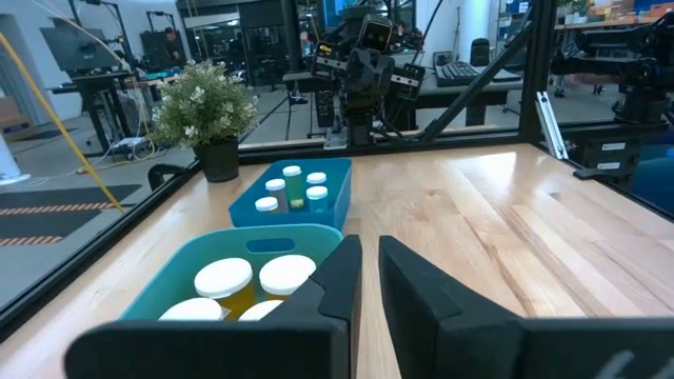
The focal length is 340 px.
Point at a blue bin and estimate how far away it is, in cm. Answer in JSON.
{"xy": [246, 217], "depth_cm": 38.2}
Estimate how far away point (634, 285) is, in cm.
31.4
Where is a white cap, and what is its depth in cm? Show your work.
Location: (221, 279)
Edge pixels: (195, 287), (251, 269)
Size in pixels = √((251 − 195)² + (287 − 269)²) = 59 px
Real size ≈ 4.4 cm
Depth = focal length × real size / size in pixels = 340 × 4.4 / 59 = 25.4 cm
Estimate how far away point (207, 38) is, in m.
4.235
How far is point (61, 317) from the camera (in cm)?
34.5
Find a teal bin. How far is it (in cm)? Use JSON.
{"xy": [258, 243], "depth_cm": 32.7}
